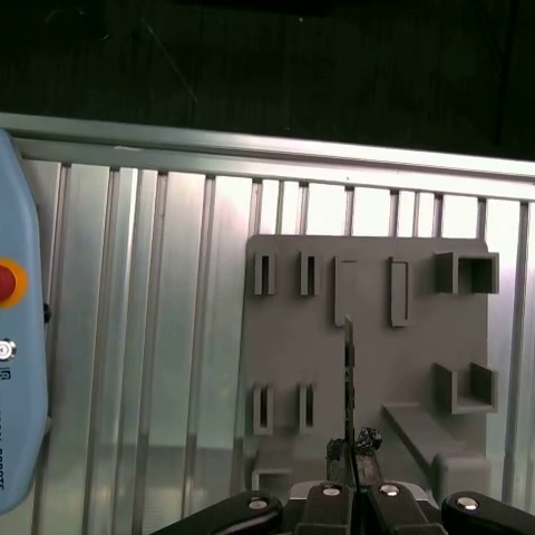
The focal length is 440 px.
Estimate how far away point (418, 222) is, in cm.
38.2
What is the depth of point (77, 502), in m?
0.360
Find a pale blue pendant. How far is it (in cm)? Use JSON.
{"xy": [0, 336], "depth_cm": 32.2}
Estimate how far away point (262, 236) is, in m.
0.367
